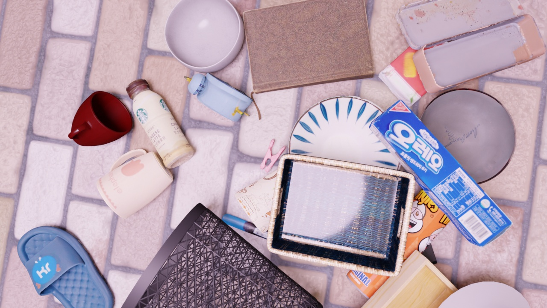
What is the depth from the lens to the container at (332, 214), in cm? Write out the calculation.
Edges: (272, 204), (407, 227)
Actual size across the view: about 20.0 cm
Size in the image = sqrt((407 - 272)^2 + (227 - 204)^2) = 137 px
Focal length: about 390 px
Depth = focal length * actual size / size in the image = 390 * 20.0 / 137 = 56.9 cm
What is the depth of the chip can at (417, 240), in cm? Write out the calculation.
Edges: (442, 211), (366, 297)
Actual size across the view: about 18.0 cm
Size in the image = sqrt((442 - 366)^2 + (297 - 211)^2) = 115 px
Depth = focal length * actual size / size in the image = 390 * 18.0 / 115 = 61.0 cm
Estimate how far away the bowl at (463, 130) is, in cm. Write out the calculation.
Edges: (440, 94), (505, 167)
Actual size across the view: about 15.8 cm
Size in the image = sqrt((505 - 440)^2 + (167 - 94)^2) = 98 px
Depth = focal length * actual size / size in the image = 390 * 15.8 / 98 = 62.9 cm
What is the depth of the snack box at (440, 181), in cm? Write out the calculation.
Edges: (382, 112), (495, 238)
Actual size across the view: about 24.3 cm
Size in the image = sqrt((495 - 382)^2 + (238 - 112)^2) = 169 px
Depth = focal length * actual size / size in the image = 390 * 24.3 / 169 = 56.1 cm
